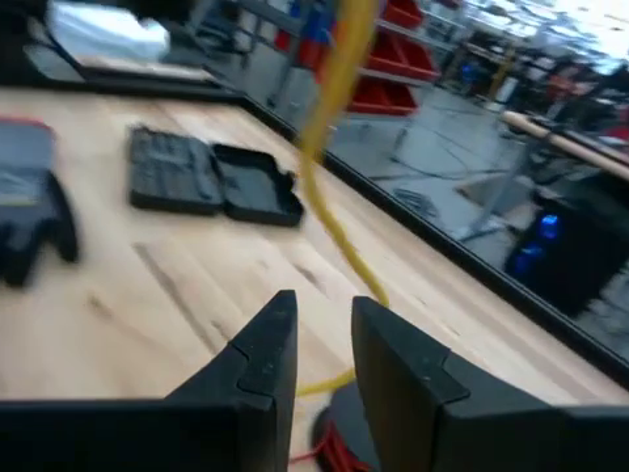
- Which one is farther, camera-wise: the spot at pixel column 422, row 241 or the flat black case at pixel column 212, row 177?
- the spot at pixel column 422, row 241
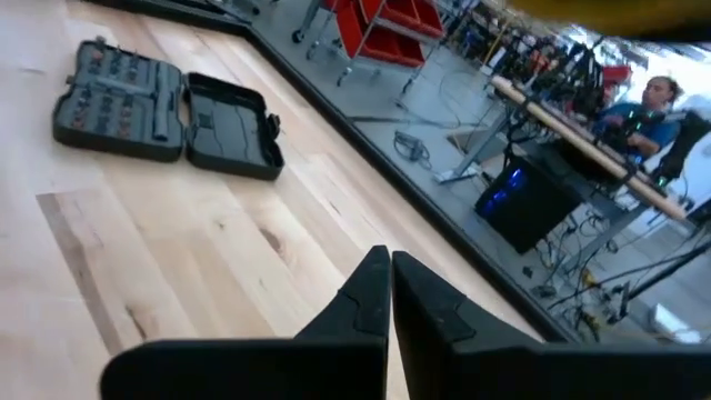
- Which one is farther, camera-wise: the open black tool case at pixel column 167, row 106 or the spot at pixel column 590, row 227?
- the spot at pixel column 590, row 227
